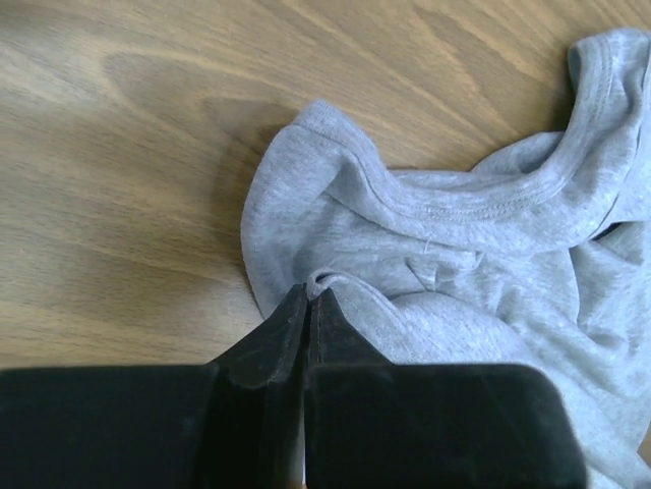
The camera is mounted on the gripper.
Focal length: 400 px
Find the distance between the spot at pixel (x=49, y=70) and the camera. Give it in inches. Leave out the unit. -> 5.0
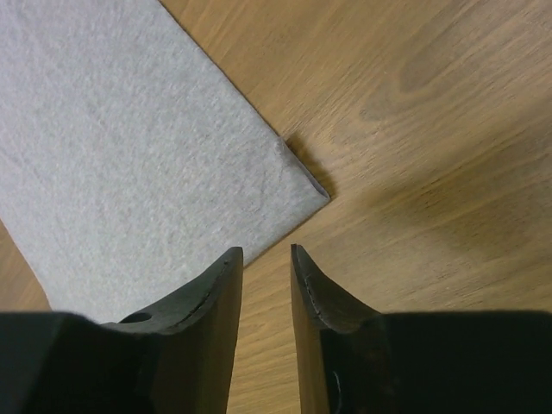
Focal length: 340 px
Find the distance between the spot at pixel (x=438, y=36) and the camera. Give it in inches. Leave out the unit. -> 5.7
